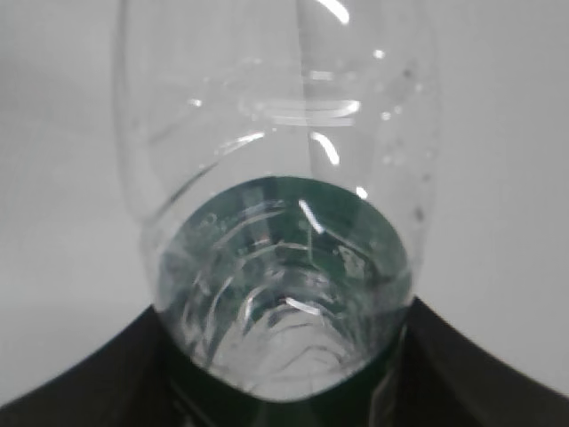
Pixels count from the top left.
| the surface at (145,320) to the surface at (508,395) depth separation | 1 inch. |
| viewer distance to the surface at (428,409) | 3 inches. |
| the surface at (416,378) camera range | 3 inches. |
